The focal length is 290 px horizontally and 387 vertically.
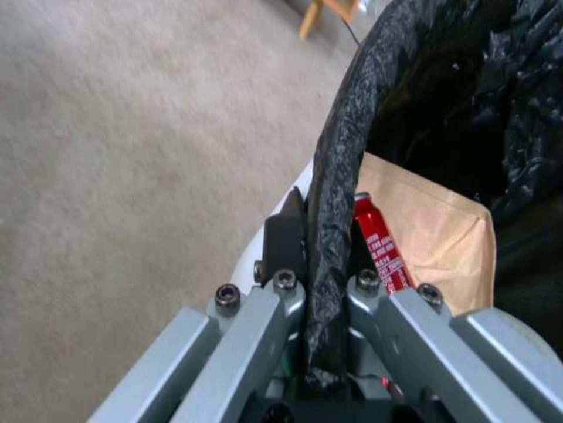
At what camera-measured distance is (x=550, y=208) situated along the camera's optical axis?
0.182 meters

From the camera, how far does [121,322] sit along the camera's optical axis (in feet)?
1.355

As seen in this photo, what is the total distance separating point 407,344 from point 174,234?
1.619 feet

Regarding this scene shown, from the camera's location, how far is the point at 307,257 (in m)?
0.098

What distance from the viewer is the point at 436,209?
0.177 meters

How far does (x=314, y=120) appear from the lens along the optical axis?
3.004 ft

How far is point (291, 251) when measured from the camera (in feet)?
0.335

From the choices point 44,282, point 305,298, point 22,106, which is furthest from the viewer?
point 22,106

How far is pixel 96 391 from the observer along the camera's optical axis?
0.364 meters

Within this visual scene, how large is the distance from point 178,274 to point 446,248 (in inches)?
16.46

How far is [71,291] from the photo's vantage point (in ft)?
1.322

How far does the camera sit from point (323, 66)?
1144 millimetres

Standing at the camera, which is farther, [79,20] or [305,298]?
[79,20]

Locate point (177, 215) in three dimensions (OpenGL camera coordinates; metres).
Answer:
(-0.194, -0.009, -0.535)

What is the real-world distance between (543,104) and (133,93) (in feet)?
2.226

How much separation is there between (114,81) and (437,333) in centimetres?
71.6

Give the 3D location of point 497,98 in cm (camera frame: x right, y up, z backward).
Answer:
(13.0, 5.0, -17.1)

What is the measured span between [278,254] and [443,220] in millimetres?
127

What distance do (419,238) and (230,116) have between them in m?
0.629

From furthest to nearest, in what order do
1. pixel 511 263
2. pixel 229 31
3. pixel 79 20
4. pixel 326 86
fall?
pixel 326 86 → pixel 229 31 → pixel 79 20 → pixel 511 263

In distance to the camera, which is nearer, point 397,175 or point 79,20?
point 397,175

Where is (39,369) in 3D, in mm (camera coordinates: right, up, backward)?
(-299, -149, -351)
